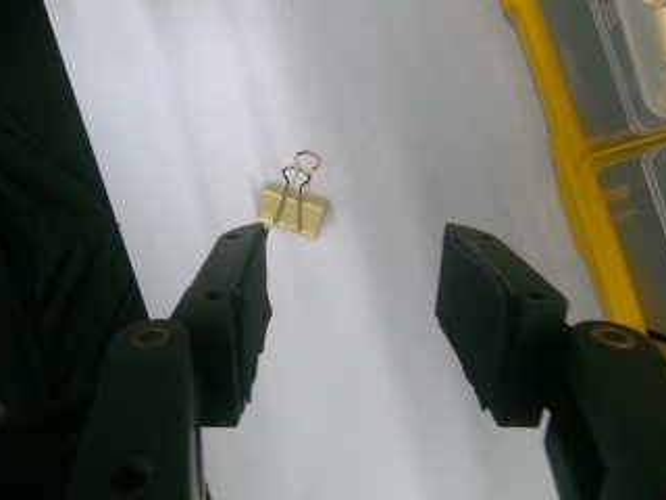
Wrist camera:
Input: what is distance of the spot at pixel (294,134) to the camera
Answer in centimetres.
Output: 31.3 centimetres
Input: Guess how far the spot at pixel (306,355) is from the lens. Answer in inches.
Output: 12.7 inches
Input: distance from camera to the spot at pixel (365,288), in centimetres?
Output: 31.9 centimetres
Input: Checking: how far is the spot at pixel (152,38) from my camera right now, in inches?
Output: 12.2 inches
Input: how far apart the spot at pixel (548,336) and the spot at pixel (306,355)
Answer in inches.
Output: 10.3 inches
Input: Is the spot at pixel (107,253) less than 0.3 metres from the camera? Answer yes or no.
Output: no
